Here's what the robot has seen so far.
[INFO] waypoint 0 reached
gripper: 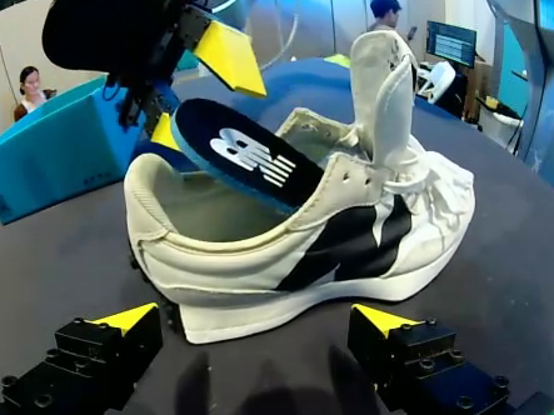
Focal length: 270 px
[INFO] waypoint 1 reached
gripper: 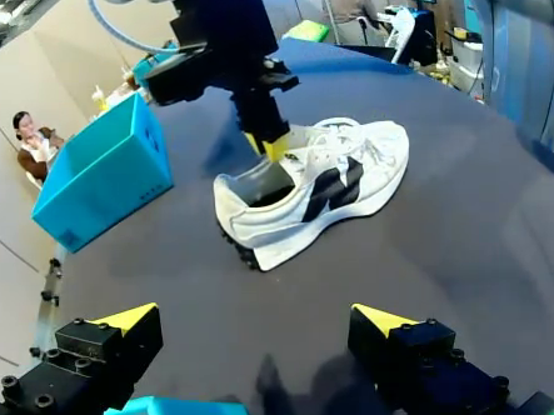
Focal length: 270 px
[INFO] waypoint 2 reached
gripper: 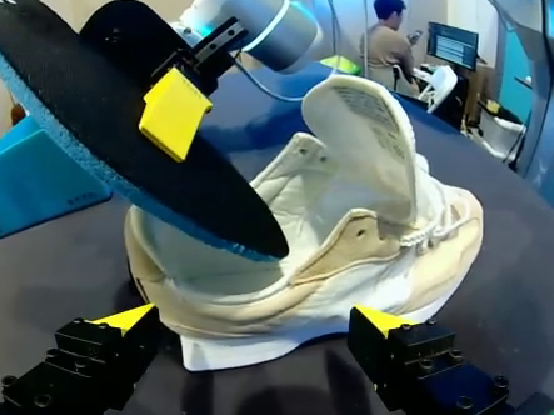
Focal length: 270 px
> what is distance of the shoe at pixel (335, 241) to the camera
Roughly 11.1 cm.
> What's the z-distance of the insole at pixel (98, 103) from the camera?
Roughly 6.6 cm.
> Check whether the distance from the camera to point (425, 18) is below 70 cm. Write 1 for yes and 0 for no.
0
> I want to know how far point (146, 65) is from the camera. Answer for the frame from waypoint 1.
Roughly 138.6 cm.
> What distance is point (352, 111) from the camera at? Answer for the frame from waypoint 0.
Roughly 46.2 cm.
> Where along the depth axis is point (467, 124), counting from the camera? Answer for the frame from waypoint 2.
Roughly 207.6 cm.
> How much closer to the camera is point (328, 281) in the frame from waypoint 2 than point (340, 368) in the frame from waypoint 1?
10.6 cm.
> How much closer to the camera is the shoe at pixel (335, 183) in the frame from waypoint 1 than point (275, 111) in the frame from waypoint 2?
22.3 cm.
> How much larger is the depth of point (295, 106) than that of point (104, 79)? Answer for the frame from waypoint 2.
Roughly 45.9 cm.
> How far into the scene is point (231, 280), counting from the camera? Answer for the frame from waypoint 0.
Roughly 13.5 cm.
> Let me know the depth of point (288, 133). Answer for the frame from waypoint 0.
Roughly 16.8 cm.
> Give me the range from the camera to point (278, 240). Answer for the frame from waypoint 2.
Roughly 13.3 cm.
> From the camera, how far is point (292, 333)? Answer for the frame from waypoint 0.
Roughly 17.1 cm.
